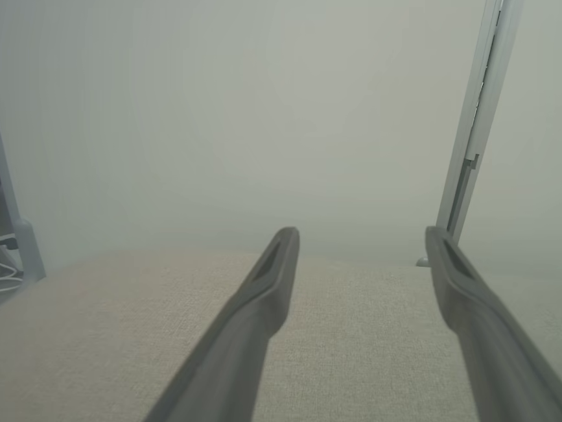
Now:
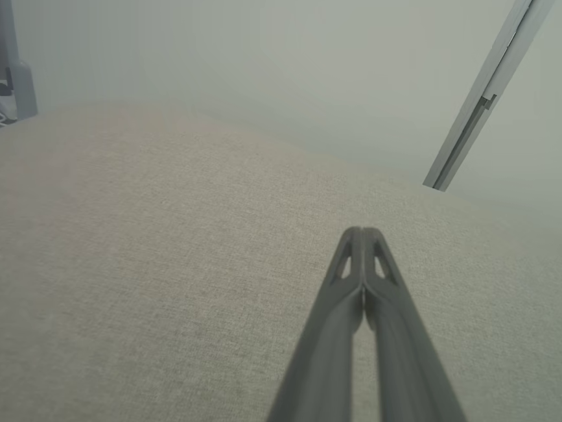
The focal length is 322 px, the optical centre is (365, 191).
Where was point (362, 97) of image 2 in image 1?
[348, 186]
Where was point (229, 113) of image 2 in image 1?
[222, 229]
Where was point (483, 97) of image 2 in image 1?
[466, 158]
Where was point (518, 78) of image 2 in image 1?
[497, 132]
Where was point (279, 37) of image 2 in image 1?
[256, 150]
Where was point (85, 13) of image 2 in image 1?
[75, 169]
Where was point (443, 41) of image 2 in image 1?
[413, 118]
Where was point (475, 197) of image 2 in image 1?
[490, 257]
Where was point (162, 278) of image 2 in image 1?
out of view
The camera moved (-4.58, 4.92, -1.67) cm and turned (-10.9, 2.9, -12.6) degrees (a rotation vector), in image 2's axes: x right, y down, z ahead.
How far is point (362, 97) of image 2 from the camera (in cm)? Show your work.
In image 1: (348, 186)
Lens distortion: small
With the camera's turn undone = (348, 186) rotated by (10.9, -2.9, 12.6) degrees = (340, 119)
Shift in x = 340 - 362 = -22 px
Pixels from centre = 340 - 365 = -25 px
Depth = (focal length * move right - pixels from centre * move ahead) / shift = (322 * (-4.58) - (-25) * (-1.67)) / (-22) = (-1474.76 - 41.75) / (-22) = -1516.51 / (-22) = 68.9 cm
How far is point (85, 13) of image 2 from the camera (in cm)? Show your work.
In image 1: (75, 169)
Lens distortion: too large to triangulate
Estimated depth ≈ 58.1 cm
